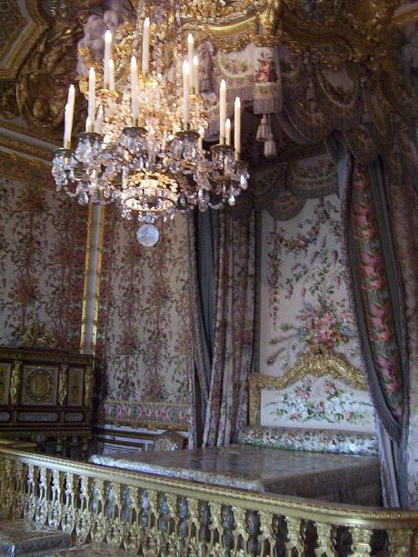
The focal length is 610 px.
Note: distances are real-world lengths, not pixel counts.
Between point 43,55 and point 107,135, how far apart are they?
2.33 metres

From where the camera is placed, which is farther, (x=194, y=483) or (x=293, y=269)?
(x=293, y=269)

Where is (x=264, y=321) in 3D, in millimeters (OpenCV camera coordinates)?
(456, 348, 5000)

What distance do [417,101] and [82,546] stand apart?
3242 millimetres

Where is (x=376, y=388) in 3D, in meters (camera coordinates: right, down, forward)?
(1.00, 0.65, 3.64)

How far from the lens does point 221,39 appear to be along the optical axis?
10.9 feet

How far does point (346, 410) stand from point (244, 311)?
1104 mm

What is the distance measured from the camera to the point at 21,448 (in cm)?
355

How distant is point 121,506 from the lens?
277 centimetres

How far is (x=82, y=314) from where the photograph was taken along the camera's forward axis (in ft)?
20.2

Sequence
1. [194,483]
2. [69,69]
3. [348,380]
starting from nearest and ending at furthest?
[194,483] < [348,380] < [69,69]

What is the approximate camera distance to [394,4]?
354cm

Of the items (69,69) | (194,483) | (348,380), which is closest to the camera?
(194,483)

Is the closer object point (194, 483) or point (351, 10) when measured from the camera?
point (194, 483)

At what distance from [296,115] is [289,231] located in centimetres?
177

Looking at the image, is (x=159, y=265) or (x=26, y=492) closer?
(x=26, y=492)

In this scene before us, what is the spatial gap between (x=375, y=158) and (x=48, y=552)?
274cm

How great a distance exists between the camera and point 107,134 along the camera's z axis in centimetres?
341

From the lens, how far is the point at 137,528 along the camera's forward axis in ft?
8.82

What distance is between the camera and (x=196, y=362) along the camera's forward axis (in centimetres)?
471

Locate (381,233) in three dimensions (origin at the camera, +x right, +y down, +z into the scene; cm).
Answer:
(105, -27, 372)

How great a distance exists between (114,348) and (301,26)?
3741mm

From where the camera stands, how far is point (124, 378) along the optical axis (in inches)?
232
